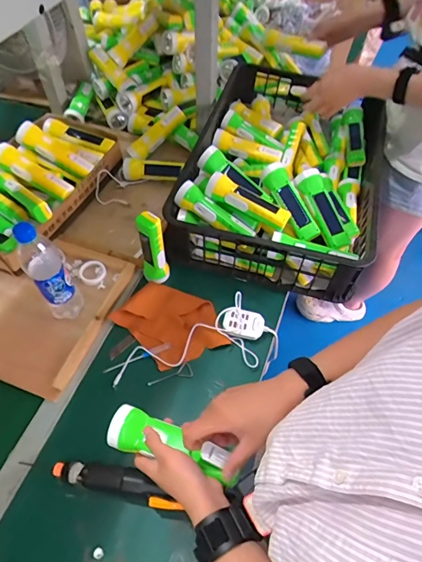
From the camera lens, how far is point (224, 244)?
79.4 cm

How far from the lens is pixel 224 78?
1101mm

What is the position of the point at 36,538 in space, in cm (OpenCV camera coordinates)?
(-24.8, 36.7, 55.4)

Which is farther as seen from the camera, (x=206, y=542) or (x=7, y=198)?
(x=7, y=198)

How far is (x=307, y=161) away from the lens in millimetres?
1033

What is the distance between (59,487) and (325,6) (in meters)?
1.826

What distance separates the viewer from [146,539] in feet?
1.844

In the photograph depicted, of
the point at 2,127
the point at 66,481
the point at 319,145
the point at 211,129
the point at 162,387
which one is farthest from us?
the point at 2,127

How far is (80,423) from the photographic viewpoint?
2.058ft

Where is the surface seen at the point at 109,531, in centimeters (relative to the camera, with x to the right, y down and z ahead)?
(-14.9, 36.5, 56.7)

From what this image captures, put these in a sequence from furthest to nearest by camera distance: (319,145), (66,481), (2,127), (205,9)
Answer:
(2,127)
(319,145)
(205,9)
(66,481)

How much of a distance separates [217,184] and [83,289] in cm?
33.8

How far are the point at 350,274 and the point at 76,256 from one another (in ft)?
1.854

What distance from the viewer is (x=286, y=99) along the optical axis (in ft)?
3.750

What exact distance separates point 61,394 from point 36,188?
44.1 centimetres

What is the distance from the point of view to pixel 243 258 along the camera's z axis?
78.7cm

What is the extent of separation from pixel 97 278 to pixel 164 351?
0.222m

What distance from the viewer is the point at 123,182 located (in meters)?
0.979

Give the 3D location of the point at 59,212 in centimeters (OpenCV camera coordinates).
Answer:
(-32.4, -14.7, 83.6)

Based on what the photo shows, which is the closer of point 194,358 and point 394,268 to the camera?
point 194,358

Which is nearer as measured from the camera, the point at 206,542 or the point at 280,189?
the point at 206,542

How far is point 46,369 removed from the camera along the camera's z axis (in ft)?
2.312

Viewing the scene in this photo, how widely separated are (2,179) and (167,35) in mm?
627
